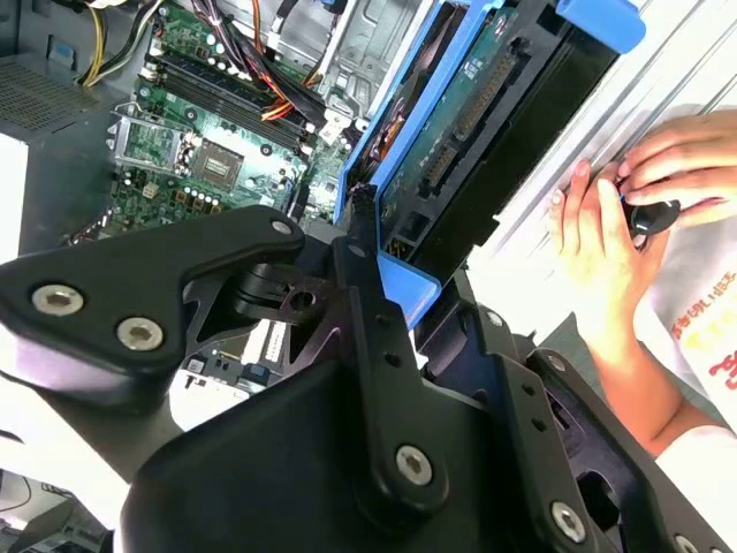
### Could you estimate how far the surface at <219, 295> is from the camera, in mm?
103 mm.

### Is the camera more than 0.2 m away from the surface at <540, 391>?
No.

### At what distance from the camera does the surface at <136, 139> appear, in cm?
43.6 cm.

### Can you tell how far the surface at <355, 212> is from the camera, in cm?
14.0 cm.

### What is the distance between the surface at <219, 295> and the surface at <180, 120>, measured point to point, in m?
0.386 m.

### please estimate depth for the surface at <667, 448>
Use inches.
22.8 in.

